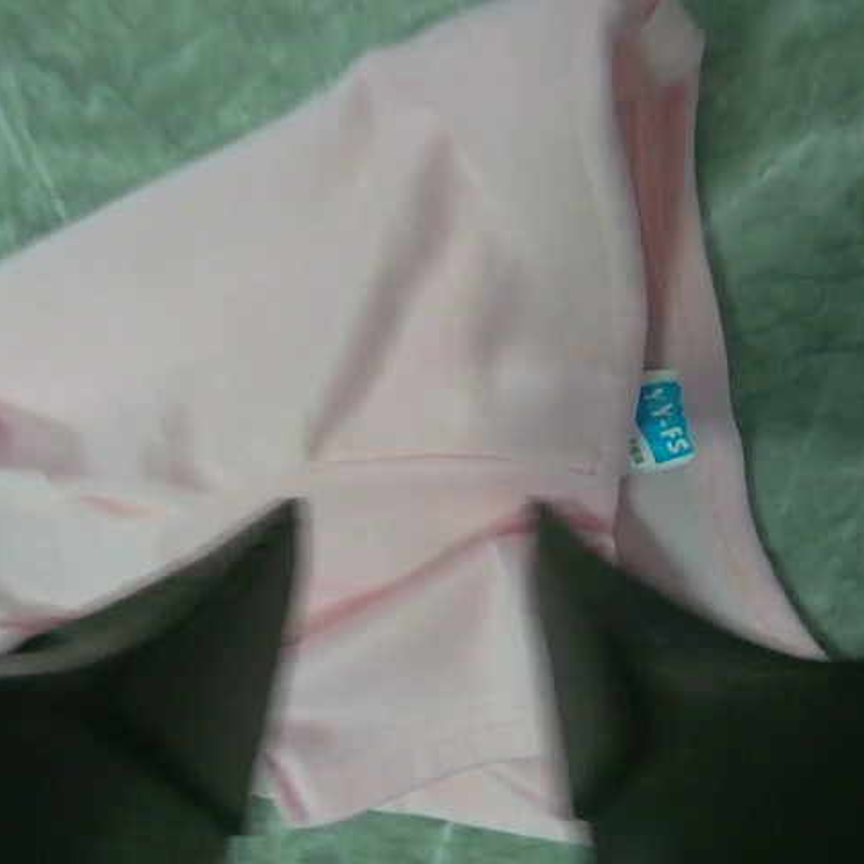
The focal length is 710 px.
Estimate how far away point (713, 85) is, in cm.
14.2
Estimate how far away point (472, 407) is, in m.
0.195
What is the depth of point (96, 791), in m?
0.061
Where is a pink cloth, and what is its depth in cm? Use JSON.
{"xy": [389, 270], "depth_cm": 19.1}
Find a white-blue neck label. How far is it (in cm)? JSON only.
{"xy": [665, 432], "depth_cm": 17.3}
